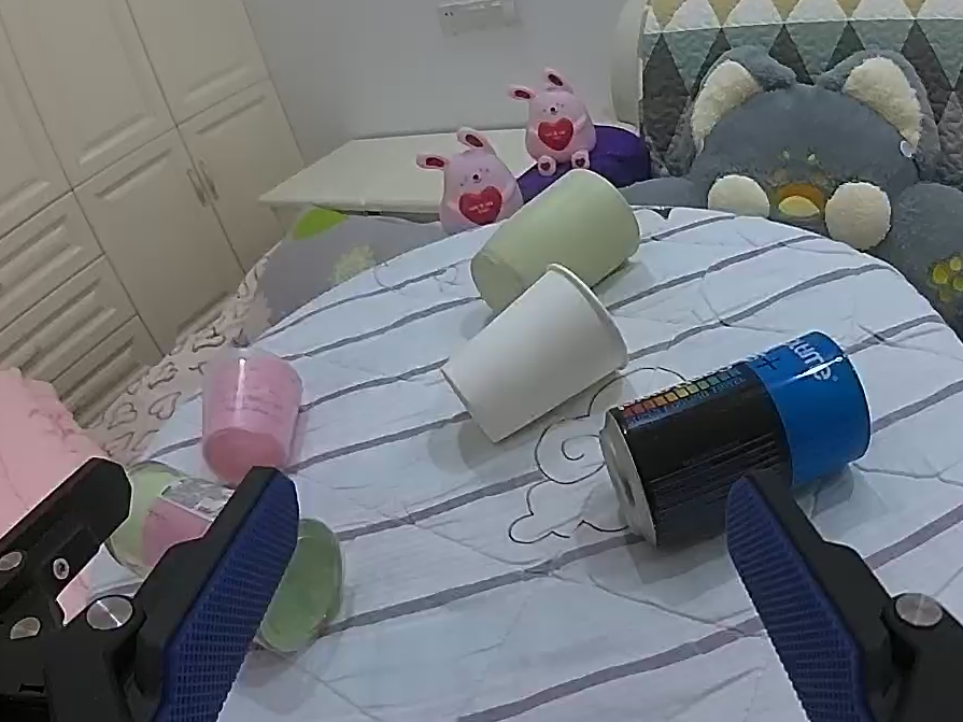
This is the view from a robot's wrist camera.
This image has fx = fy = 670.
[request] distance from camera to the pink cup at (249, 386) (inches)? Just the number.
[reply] 15
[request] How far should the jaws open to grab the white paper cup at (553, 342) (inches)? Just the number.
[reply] 2
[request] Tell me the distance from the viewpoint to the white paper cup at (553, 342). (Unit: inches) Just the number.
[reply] 14
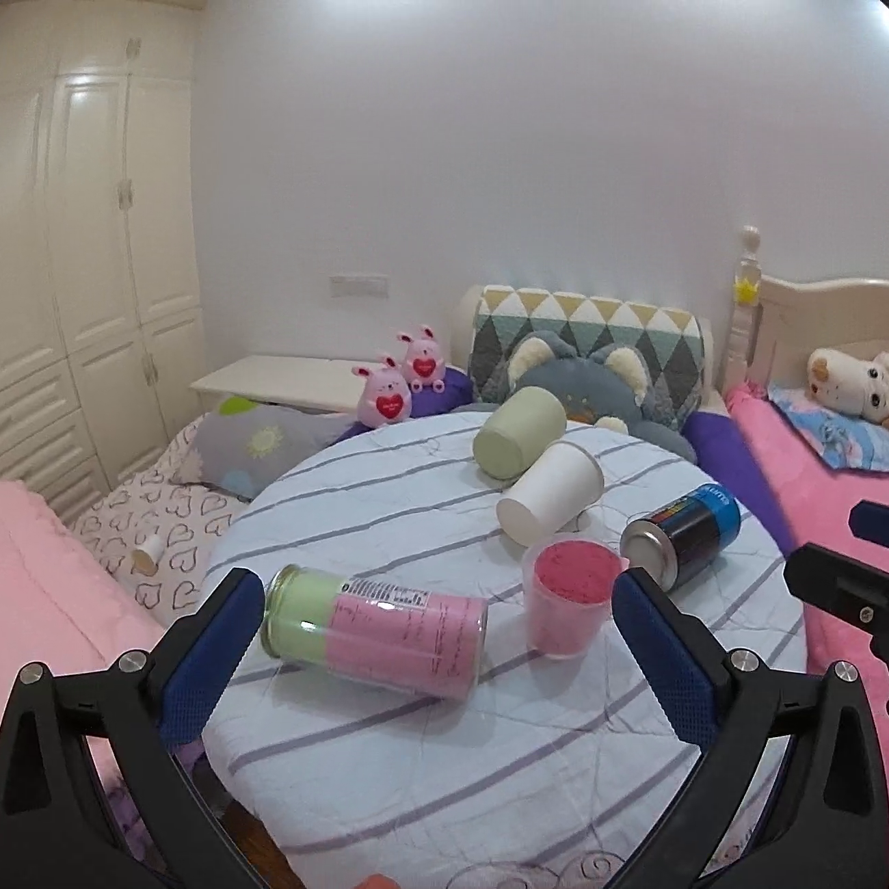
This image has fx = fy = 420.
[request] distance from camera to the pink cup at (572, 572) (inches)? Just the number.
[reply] 10
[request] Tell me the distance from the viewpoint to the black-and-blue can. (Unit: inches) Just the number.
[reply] 11
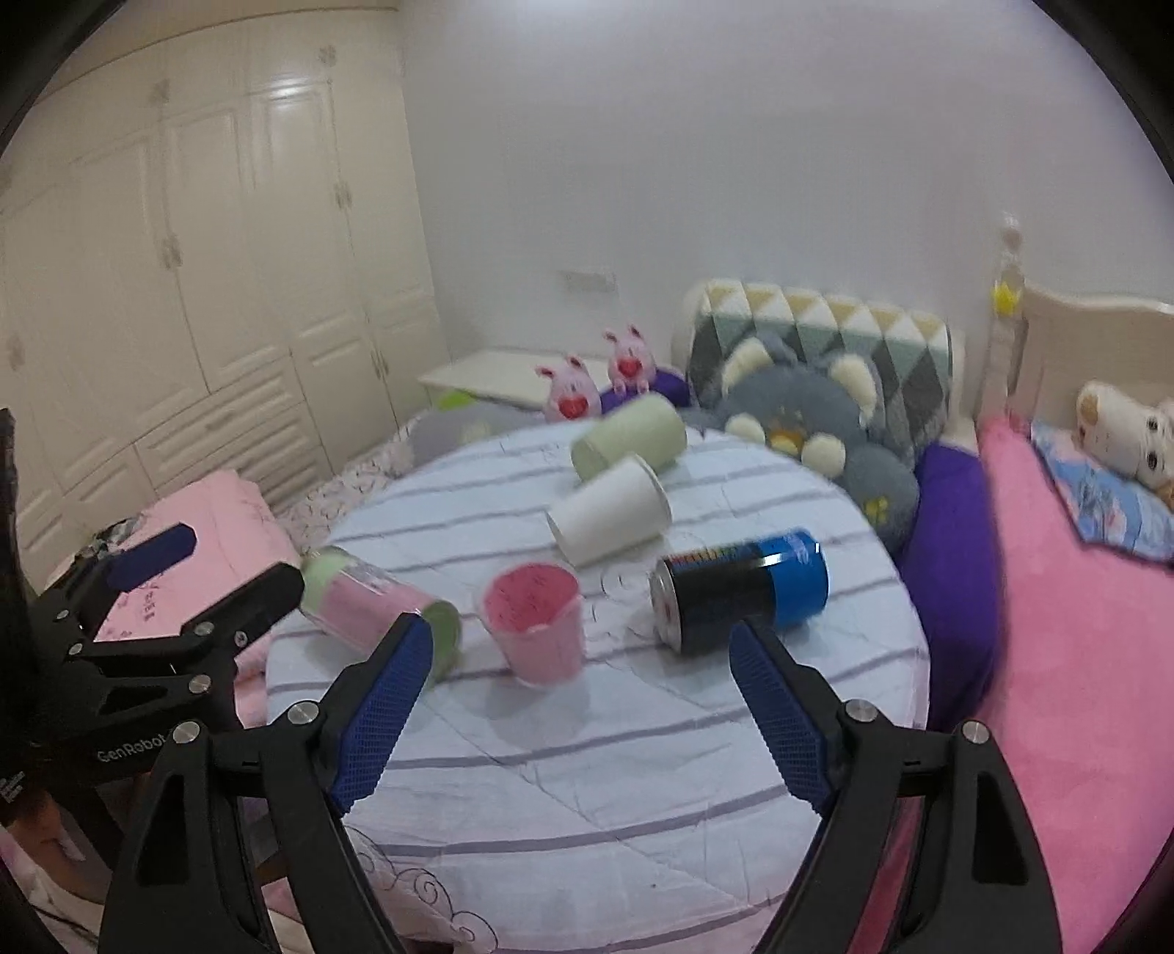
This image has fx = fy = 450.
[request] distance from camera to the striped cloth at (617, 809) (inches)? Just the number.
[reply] 8
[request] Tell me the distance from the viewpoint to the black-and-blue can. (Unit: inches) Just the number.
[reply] 10
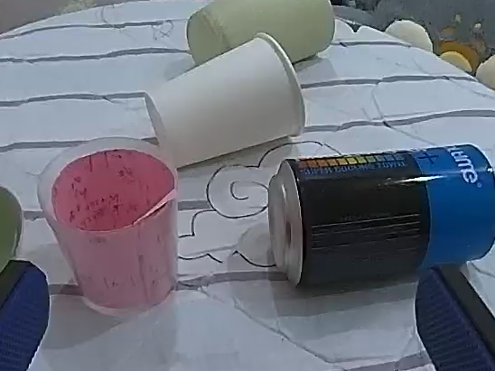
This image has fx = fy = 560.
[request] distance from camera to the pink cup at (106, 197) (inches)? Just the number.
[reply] 11
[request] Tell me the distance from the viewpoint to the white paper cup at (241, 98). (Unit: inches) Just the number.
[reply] 13
